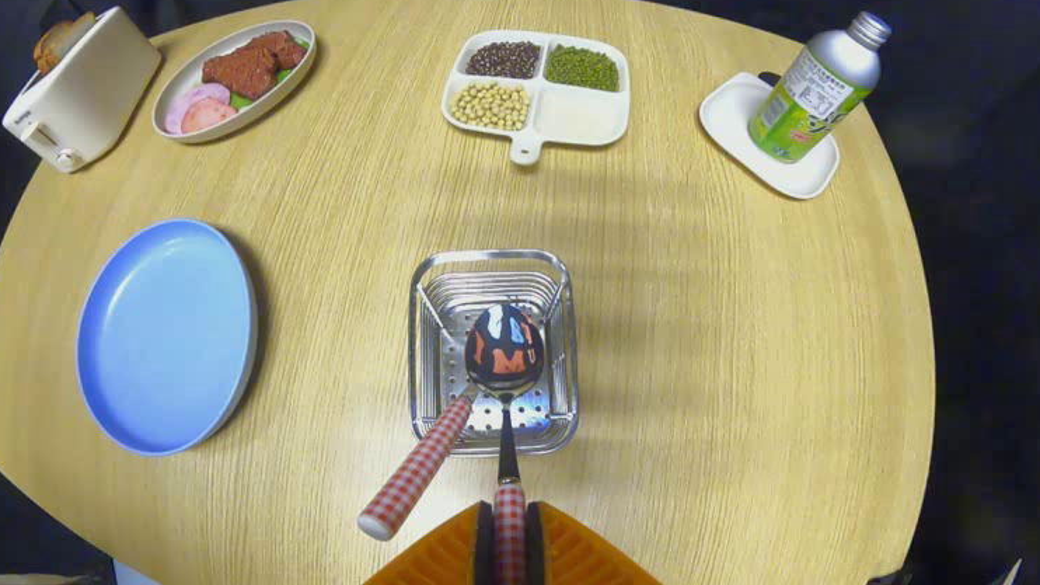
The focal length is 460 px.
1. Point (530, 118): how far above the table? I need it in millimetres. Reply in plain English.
Its height is 18 mm.
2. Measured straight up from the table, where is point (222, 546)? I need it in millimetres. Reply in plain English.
It's 0 mm up.
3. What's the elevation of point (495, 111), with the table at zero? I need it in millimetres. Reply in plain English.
It's 17 mm up.
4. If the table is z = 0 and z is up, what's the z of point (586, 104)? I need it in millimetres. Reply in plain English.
Its height is 17 mm.
